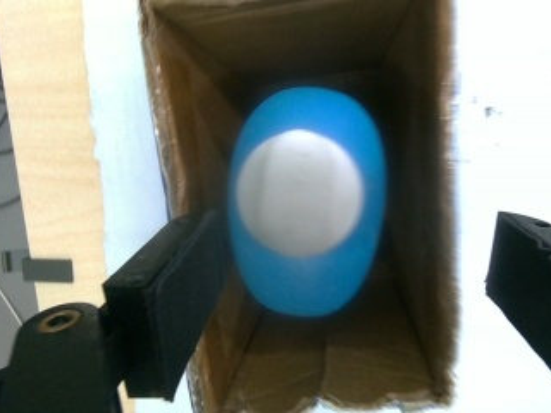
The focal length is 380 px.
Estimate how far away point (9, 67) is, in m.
0.310
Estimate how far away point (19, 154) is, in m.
0.319
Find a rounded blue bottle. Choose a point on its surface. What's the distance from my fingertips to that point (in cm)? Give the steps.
Where the fingertips would meet: at (349, 231), depth ≈ 11.4 cm
Rounded blue bottle: at (307, 162), depth ≈ 9.9 cm
Ahead = object depth - fingertip depth = 9.9 - 11.4 = -1.5 cm
Right of the fingertips ≈ -1.2 cm
Down from the fingertips ≈ -1.9 cm
Distance = √(ahead² + right² + down²) = √((-1.5)² + (-1.2)² + (-1.9)²) = 2.7 cm
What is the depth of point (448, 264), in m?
0.129
